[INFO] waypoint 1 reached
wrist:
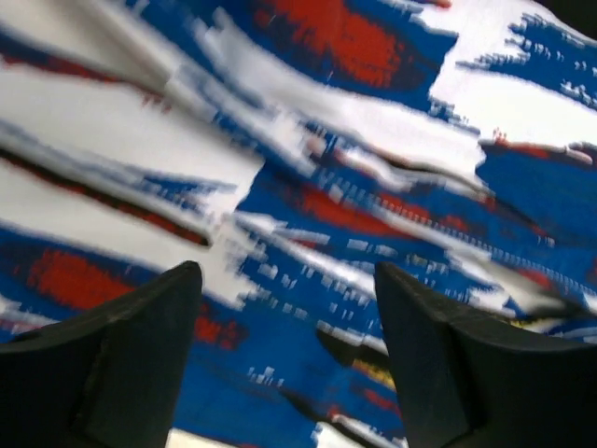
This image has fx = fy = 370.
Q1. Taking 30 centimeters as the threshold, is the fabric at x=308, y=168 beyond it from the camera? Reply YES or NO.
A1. NO

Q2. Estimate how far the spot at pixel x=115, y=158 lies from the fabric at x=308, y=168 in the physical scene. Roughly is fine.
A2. 9 centimeters

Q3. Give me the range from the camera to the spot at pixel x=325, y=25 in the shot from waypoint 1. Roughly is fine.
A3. 17 centimeters

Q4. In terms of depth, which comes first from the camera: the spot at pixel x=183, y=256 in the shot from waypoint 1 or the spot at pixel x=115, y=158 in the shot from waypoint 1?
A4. the spot at pixel x=115, y=158 in the shot from waypoint 1

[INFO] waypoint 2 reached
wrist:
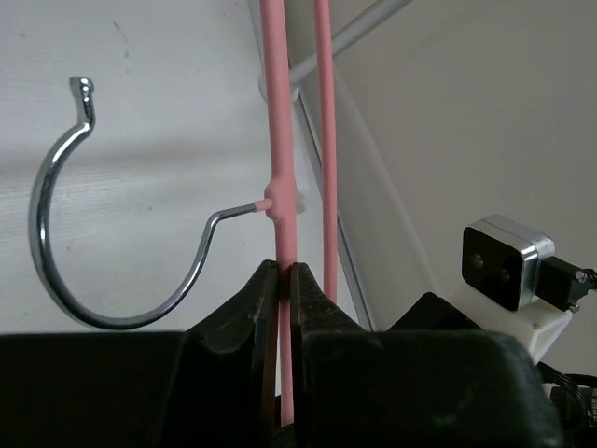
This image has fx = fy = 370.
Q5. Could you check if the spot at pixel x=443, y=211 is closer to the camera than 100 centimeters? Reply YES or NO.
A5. YES

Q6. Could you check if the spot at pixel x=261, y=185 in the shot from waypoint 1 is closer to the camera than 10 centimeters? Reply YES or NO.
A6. NO

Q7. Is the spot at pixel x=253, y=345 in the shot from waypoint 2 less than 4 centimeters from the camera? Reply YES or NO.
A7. NO

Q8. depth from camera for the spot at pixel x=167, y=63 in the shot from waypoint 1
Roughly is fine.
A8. 16 centimeters

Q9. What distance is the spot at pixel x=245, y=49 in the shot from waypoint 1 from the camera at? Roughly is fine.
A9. 16 centimeters

